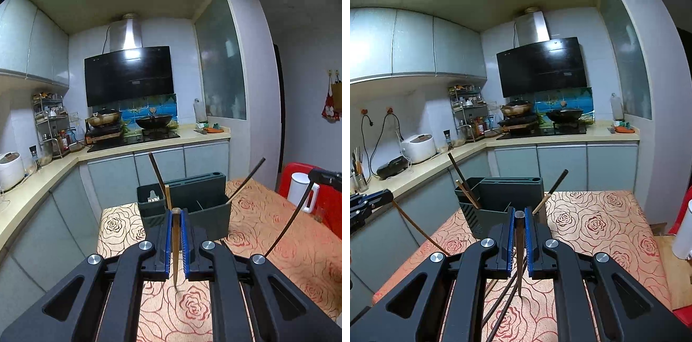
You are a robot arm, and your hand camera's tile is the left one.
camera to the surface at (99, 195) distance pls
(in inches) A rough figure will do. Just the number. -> 47
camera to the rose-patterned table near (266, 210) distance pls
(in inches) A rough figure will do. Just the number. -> 18
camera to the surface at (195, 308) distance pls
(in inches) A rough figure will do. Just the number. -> 9
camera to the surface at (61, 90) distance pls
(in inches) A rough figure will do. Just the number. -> 47
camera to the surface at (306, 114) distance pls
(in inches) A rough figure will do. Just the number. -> 57
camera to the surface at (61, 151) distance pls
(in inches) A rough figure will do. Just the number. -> 45
